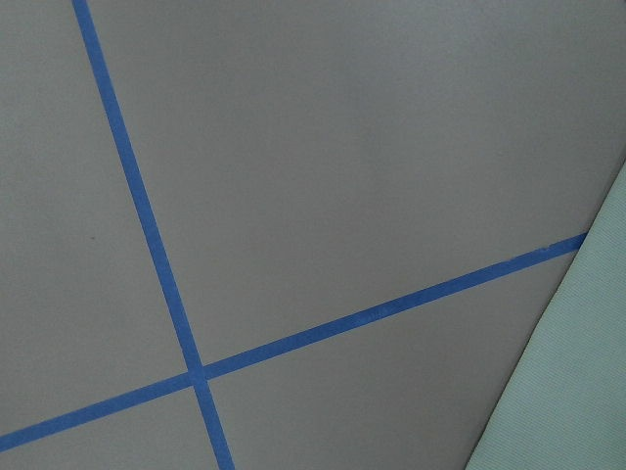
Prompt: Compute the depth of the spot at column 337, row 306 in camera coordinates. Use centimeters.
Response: 32.6 cm

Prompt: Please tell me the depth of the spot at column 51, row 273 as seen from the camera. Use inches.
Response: 12.5 in

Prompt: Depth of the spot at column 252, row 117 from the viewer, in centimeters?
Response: 33.2 cm

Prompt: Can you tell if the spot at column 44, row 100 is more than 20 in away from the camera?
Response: nope

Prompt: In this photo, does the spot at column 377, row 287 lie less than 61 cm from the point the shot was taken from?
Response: yep

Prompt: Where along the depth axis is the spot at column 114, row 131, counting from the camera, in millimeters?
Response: 325 mm

